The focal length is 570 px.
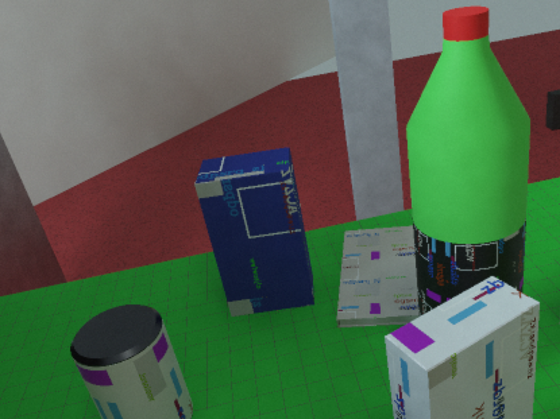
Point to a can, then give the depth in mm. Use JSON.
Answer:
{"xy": [132, 377], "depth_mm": 453}

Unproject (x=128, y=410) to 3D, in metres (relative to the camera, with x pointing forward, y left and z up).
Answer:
(0.466, 0.121, -0.162)

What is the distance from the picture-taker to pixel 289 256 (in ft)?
1.972

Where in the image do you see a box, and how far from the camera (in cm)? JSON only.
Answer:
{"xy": [257, 231], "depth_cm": 58.7}

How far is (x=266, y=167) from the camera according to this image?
1.865 ft

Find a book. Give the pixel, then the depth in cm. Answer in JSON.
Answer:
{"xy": [378, 278], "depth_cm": 63.5}

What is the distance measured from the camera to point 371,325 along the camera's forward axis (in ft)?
1.911

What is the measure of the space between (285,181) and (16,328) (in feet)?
1.260

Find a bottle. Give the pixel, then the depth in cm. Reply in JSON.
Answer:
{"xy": [467, 167], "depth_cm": 38.2}

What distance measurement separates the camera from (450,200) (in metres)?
0.399

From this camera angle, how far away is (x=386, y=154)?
6.388 feet

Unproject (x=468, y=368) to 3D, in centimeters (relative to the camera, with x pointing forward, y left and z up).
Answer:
(31.9, -10.9, -9.2)

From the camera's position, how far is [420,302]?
48.3 centimetres

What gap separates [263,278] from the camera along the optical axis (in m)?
0.614

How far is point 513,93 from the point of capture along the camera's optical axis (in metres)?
0.385

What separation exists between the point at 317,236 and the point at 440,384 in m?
0.455
